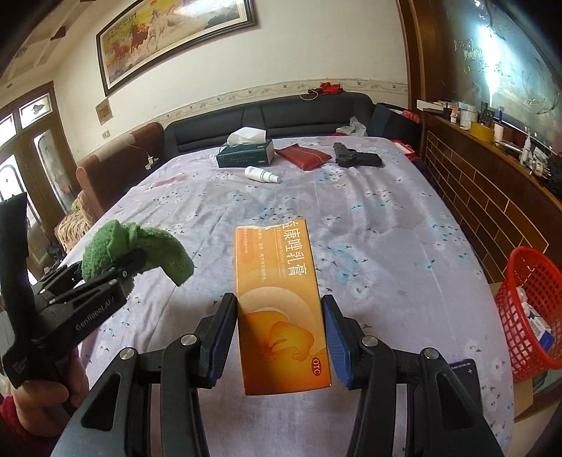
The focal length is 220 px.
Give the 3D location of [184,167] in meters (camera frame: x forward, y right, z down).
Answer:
(0.657, -0.315, -0.255)

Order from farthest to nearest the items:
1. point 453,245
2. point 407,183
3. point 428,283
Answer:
point 407,183 > point 453,245 > point 428,283

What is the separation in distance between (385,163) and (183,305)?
524mm

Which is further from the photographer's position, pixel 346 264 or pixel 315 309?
pixel 346 264

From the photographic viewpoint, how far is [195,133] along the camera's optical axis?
155.5 cm

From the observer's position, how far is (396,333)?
0.178 metres

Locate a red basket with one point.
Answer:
[530,309]

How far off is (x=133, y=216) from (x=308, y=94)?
1487mm

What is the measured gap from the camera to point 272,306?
0.111 metres

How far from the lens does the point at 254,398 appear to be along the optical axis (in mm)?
155

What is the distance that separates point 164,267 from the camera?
0.194 meters

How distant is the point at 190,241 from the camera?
0.342 m

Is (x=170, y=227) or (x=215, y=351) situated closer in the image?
(x=215, y=351)

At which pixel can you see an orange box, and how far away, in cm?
[281, 302], 11.2 cm

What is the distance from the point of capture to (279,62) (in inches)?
49.79

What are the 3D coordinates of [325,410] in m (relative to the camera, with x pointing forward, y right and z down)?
(0.138, 0.041, 0.141)

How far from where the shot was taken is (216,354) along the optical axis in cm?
7.3

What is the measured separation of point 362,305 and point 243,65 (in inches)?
75.62

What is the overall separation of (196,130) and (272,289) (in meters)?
1.849
